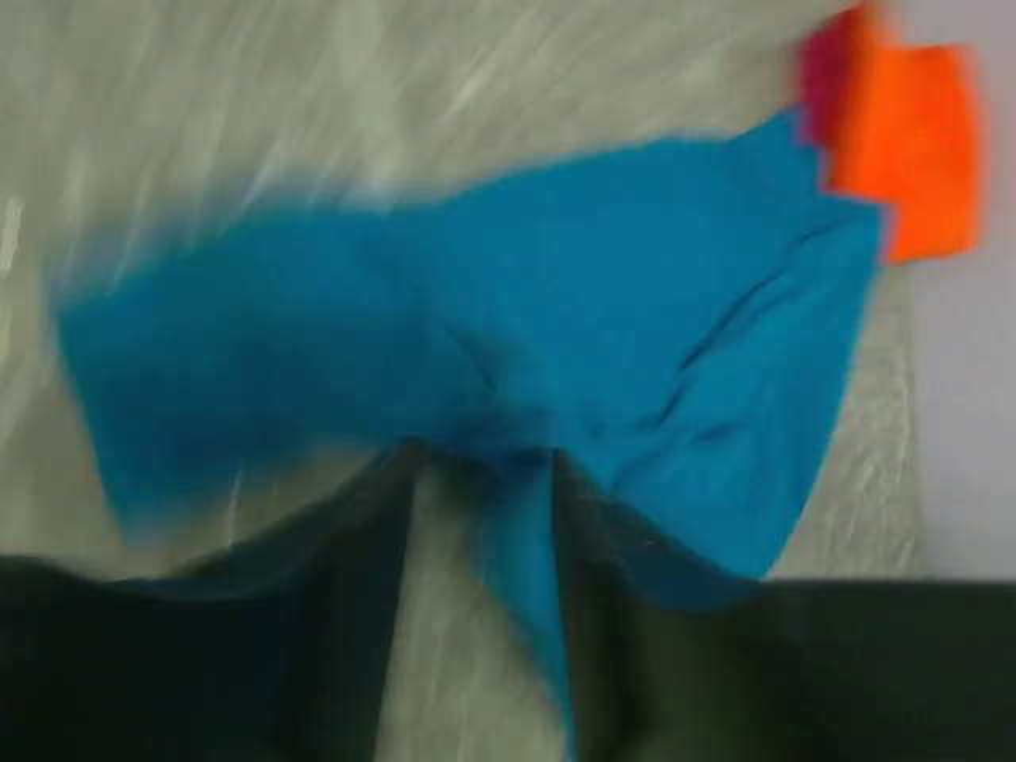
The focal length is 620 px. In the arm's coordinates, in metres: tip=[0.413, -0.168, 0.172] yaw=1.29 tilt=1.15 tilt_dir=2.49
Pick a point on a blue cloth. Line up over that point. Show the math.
Blue cloth: pixel (640, 310)
Going straight down, the gripper lands at: (281, 462)
Error right in the picture ≈ 0.219 m
Error up in the picture ≈ 0.101 m
Picture right, in the arm's axes = (cos(yaw), sin(yaw)) = (cos(1.29), sin(1.29)) = (0.277, 0.961)
Picture up, in the arm's axes = (-sin(yaw), cos(yaw)) = (-0.961, 0.277)
Move = error right × picture right + error up × picture up = 0.219 × (0.277, 0.961) + 0.101 × (-0.961, 0.277) = (-0.036, 0.238) m
Target = tip + move = (0.413, -0.168) + (-0.036, 0.238) = (0.377, 0.070) m
Length of the move = √((-0.036)² + 0.238²) = 0.241 m
Lined up already (within 0.02 m)? 0.241 ≥ 0.02, so no
